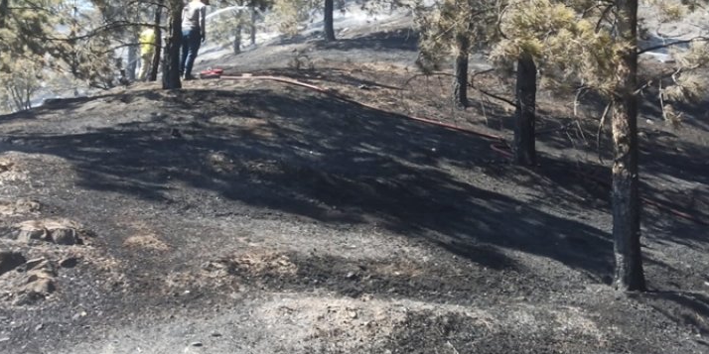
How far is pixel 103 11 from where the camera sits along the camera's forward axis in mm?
13746

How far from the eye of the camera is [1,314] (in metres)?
7.24

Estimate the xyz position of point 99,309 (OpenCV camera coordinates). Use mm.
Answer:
(-1810, 945, 7424)

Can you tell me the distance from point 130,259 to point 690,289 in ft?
17.5

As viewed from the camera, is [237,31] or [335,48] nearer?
[335,48]

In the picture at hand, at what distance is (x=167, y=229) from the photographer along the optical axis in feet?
29.8

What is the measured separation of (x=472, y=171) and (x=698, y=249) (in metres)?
2.86

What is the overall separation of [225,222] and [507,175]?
4.61 meters

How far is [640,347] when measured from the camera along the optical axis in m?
8.01

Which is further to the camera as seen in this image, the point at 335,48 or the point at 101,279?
the point at 335,48

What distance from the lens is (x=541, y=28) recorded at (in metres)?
8.00

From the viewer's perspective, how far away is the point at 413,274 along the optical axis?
8.81m

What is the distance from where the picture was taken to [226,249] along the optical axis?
342 inches

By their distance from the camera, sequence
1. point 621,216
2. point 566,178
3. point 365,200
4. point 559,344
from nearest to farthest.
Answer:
1. point 559,344
2. point 621,216
3. point 365,200
4. point 566,178

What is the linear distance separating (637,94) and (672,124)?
43 centimetres

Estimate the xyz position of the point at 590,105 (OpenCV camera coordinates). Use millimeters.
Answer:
(4042, -1226, 17785)

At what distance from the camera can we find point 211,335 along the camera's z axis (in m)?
7.14

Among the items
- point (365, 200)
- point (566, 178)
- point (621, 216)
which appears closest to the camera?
point (621, 216)

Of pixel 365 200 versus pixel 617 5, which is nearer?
pixel 617 5

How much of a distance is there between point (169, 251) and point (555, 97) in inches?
137

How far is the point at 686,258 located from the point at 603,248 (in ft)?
3.23

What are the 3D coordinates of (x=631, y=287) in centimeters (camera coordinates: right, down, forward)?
(244, 97, 920)

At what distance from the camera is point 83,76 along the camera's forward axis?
565 inches
